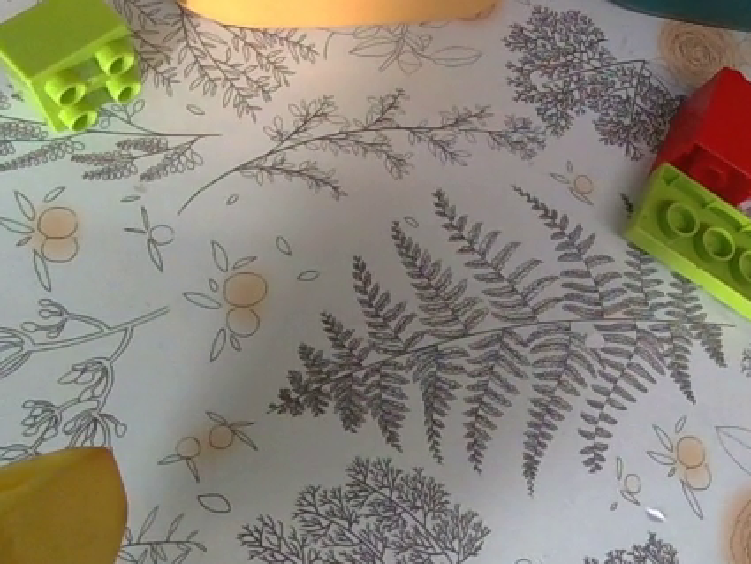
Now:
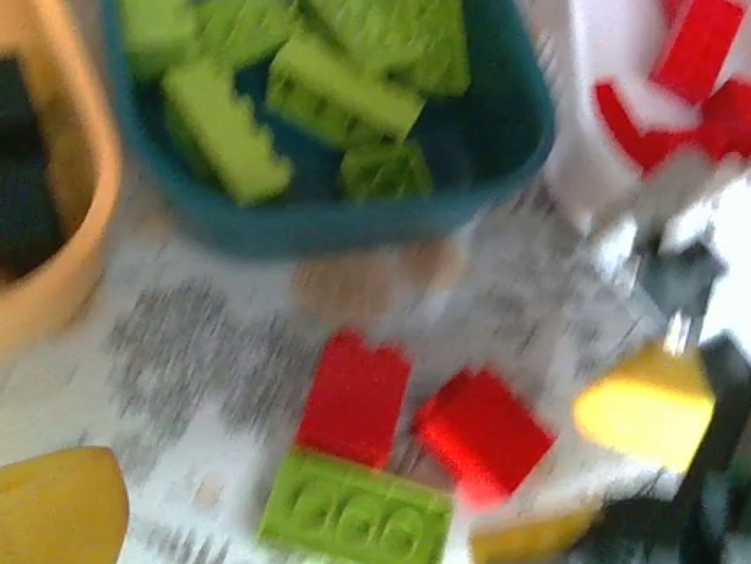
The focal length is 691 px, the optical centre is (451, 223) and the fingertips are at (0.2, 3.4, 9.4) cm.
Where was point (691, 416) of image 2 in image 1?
out of view
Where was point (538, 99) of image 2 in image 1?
out of view
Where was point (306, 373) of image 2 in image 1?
[669, 116]
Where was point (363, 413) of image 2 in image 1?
[748, 141]
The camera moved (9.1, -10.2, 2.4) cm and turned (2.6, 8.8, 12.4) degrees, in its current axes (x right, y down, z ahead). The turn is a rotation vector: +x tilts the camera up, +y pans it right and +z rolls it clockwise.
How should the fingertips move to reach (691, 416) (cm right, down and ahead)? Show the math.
Match in image 1: out of view, so can't triangulate
Depth by eye ~ 23.4 cm
Right of the camera = (x - centre x) * depth / focal length = (691 - 451) * 23.4 / 691 = 8.1 cm
Down from the camera = (y - centre y) * depth / focal length = (416 - 223) * 23.4 / 691 = 6.5 cm
Offset = (right, down, depth) - fingertips = (8.1, 6.5, 23.4) - (0.2, 3.4, 9.4) = (7.9, 3.1, 14.0) cm
Between the fingers? no
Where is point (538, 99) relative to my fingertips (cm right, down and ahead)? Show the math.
Match in image 1: out of view, so can't triangulate
Depth by eye ~ 28.1 cm
Right of the camera = (x - centre x) * depth / focal length = (538 - 451) * 28.1 / 691 = 3.5 cm
Down from the camera = (y - centre y) * depth / focal length = (99 - 223) * 28.1 / 691 = -5.0 cm
Offset = (right, down, depth) - fingertips = (3.5, -5.0, 28.1) - (0.2, 3.4, 9.4) = (3.3, -8.4, 18.7) cm
Between the fingers? no
